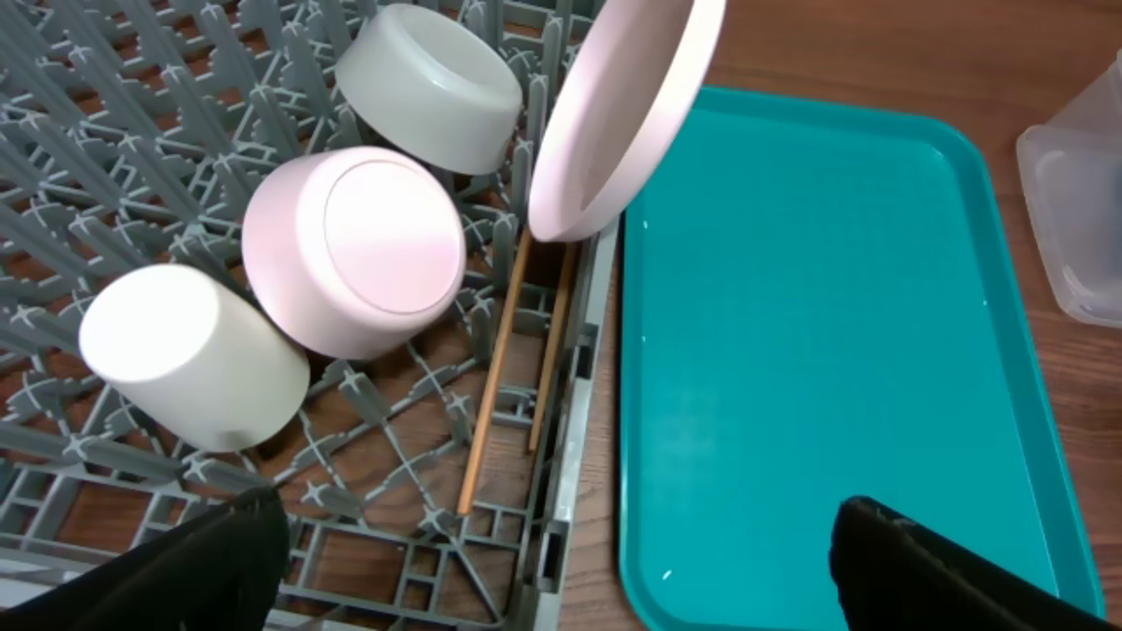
max dimension of the white cup (cm):
10
the white cup est. width (cm):
7
